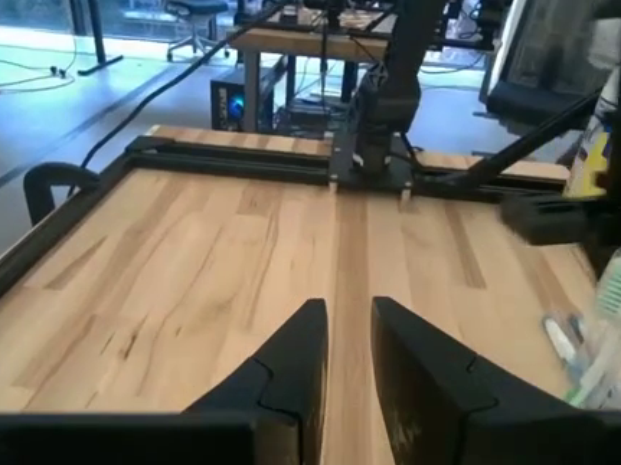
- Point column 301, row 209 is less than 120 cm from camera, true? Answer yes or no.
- yes
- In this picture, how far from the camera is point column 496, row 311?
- 48.3 cm
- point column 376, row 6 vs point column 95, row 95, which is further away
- point column 95, row 95
